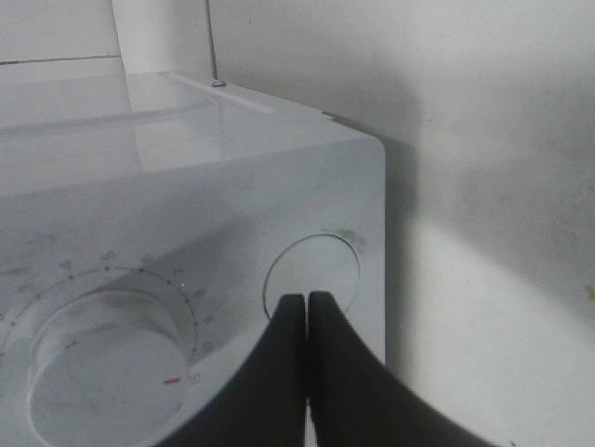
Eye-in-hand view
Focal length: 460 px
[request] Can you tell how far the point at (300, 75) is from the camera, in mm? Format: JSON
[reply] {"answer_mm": 224}
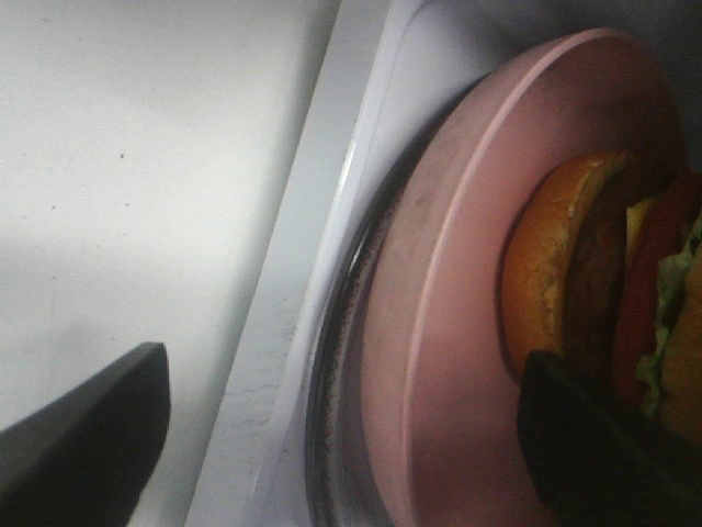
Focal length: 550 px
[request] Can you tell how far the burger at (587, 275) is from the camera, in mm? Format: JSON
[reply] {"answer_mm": 184}
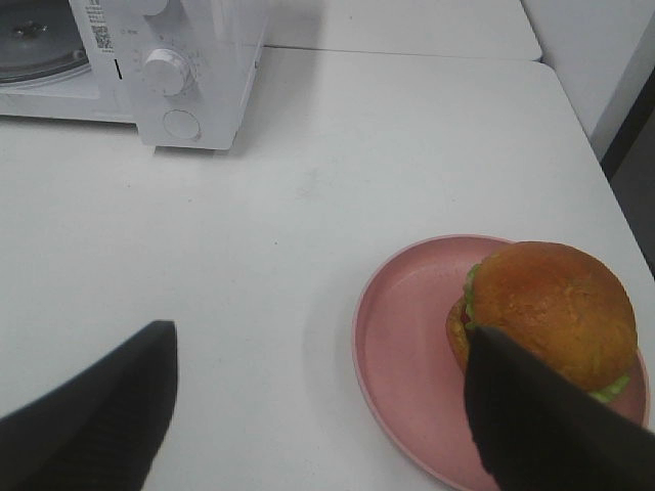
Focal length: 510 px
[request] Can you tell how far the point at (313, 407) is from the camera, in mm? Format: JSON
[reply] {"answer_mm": 351}
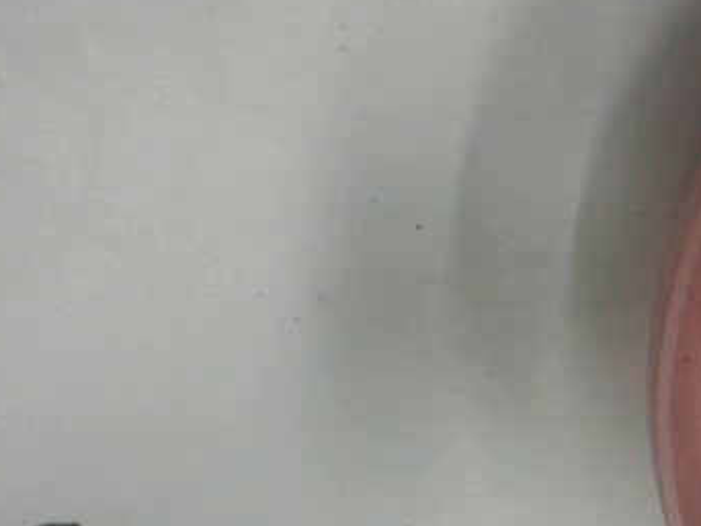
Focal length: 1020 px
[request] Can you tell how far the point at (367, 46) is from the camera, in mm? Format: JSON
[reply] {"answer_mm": 197}
